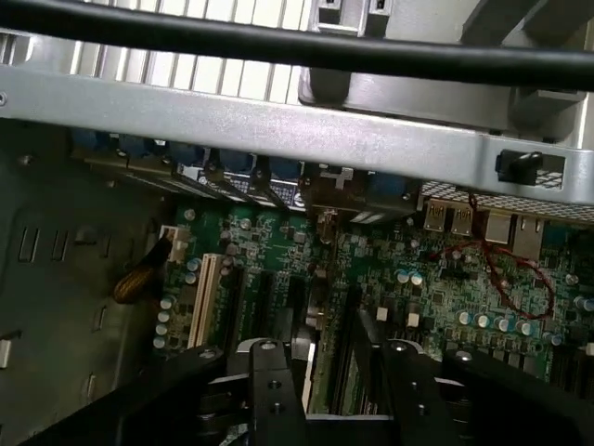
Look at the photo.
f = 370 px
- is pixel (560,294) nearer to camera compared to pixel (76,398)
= No
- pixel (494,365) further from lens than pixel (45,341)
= No
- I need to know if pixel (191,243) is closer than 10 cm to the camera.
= No
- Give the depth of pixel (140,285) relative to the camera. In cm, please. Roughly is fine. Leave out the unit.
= 20
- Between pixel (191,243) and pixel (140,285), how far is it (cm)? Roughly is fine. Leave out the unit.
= 7
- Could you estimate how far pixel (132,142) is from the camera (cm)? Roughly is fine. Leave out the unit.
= 14
